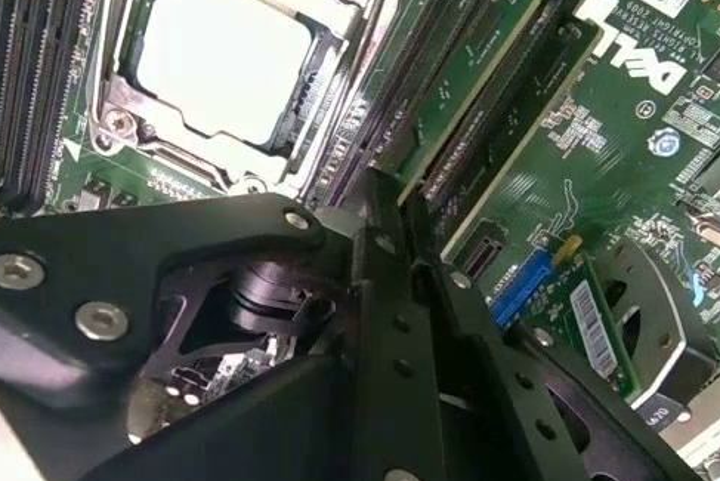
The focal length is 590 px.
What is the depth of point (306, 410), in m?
0.079
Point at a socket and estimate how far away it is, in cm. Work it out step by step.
Position in the image: (229, 34)
Edges: (104, 24), (372, 65)
Apparent size = √((372 − 104)² + (65 − 24)²) = 271 px
Actual size ≈ 7.8 cm
Depth = focal length × actual size / apparent size = 590 × 7.8 / 271 = 17.0 cm
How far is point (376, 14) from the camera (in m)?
0.155
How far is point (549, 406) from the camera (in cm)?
9.2
